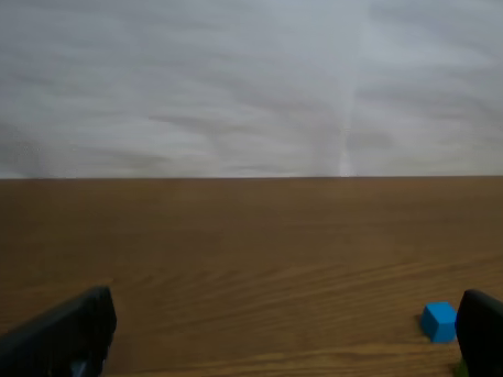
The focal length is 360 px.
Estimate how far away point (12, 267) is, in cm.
40.4
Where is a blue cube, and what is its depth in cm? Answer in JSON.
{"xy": [439, 312], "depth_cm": 35.7}
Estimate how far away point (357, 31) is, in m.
0.595
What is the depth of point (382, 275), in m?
0.446
